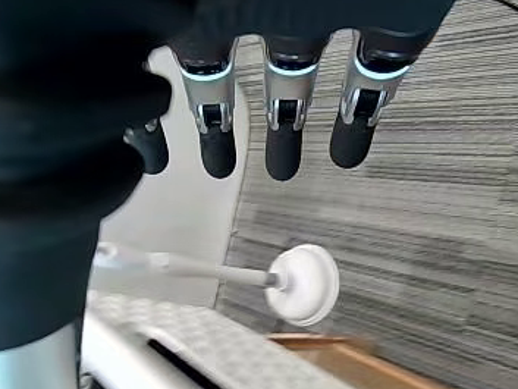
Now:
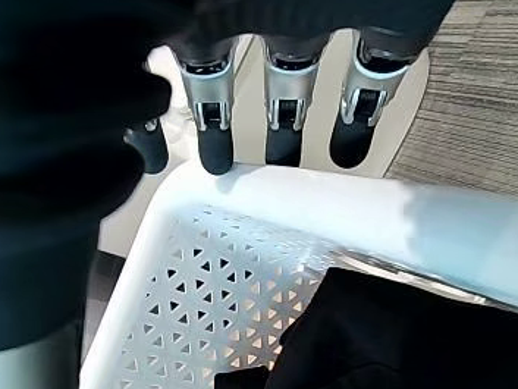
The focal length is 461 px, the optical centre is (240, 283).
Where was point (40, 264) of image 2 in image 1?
on the gripper
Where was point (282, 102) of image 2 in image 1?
on the gripper
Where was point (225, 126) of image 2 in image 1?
on the gripper
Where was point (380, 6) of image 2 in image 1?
on the gripper
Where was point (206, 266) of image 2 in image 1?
hidden
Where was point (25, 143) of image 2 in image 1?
on the gripper
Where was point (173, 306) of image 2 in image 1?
out of view
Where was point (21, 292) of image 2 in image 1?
on the gripper
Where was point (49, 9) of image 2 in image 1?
on the gripper
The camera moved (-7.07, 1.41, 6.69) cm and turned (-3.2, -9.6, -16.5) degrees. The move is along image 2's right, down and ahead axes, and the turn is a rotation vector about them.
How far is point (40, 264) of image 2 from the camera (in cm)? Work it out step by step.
Match in image 1: it moves with the camera, so can't triangulate
Estimated depth ≈ 6.0 cm
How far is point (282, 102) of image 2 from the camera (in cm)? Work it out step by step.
Match in image 1: it moves with the camera, so can't triangulate
Estimated depth ≈ 15.7 cm
